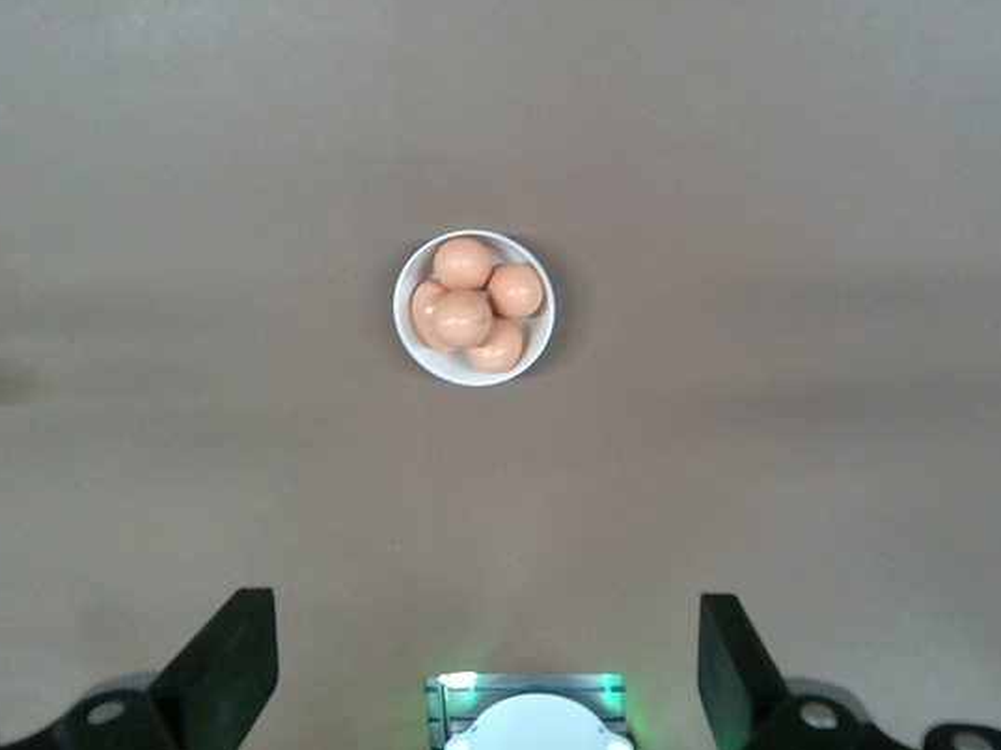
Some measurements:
6 centimeters wide hole, the white round bowl pass or not -> No
depth of the egg at pixel (465, 258)
Round it. -> 52 centimeters
gripper aperture needed for the egg at pixel (465, 258)? Round it. -> 4 centimeters
Could you estimate how far the white round bowl is from the camera? Round it. -> 56 centimeters
